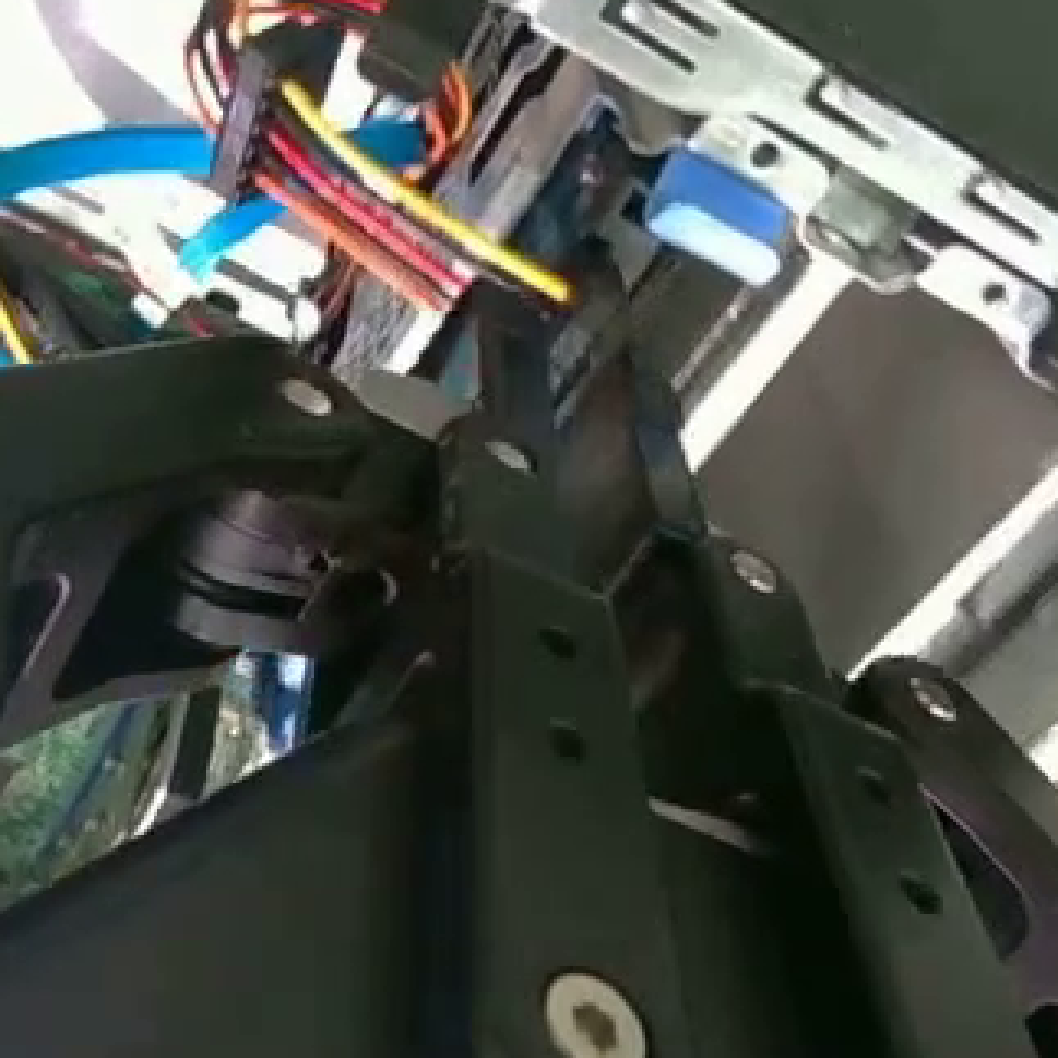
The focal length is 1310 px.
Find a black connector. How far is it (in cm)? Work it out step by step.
Pixel: (293, 50)
Edges: (242, 193), (298, 25)
Apparent size = sqrt((298 - 242)^2 + (193 - 25)^2) = 177 px
True size ≈ 2.2 cm
Depth = focal length * true size / apparent size = 1310 * 2.2 / 177 = 16.3 cm
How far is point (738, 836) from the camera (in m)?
0.093
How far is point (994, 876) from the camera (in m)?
0.103
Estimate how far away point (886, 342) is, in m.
0.257
